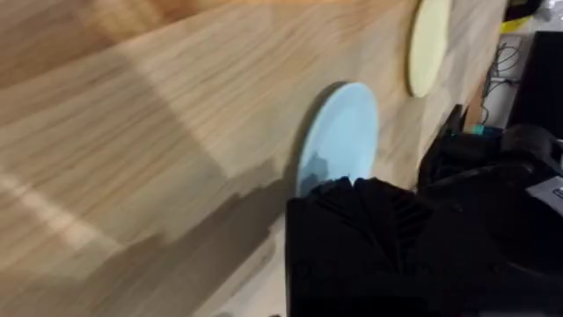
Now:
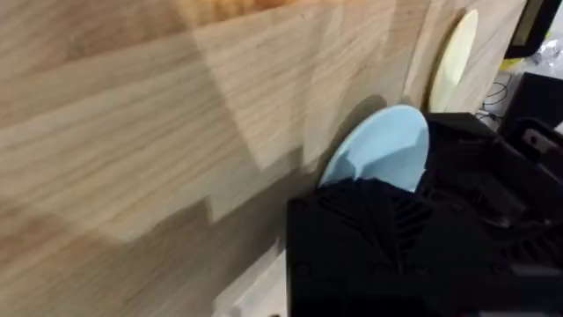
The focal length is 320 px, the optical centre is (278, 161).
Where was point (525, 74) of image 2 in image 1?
[537, 33]
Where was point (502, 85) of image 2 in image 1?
[514, 49]
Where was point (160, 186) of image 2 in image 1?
[103, 198]
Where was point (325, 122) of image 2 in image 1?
[283, 116]
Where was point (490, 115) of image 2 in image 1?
[506, 81]
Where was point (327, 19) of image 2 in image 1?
[256, 18]
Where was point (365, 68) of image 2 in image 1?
[318, 57]
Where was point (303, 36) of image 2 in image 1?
[231, 38]
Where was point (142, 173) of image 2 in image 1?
[79, 188]
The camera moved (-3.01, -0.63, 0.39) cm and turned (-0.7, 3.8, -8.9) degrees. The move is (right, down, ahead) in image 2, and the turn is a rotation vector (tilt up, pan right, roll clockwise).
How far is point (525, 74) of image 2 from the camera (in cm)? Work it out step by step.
In image 1: (537, 33)
Lens distortion: small
Corrected for the turn = (537, 33) rotated by (0.7, -3.8, 8.9) degrees = (520, 73)
Shift in x = 520 − 525 = -5 px, too small to triangulate
Depth by eye ≈ 201.1 cm
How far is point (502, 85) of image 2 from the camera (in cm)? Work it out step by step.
In image 1: (514, 49)
Lens distortion: small
Corrected for the turn = (514, 49) rotated by (0.7, -3.8, 8.9) degrees = (497, 85)
Shift in x = 497 − 502 = -5 px, too small to triangulate
Depth by eye ≈ 210.3 cm
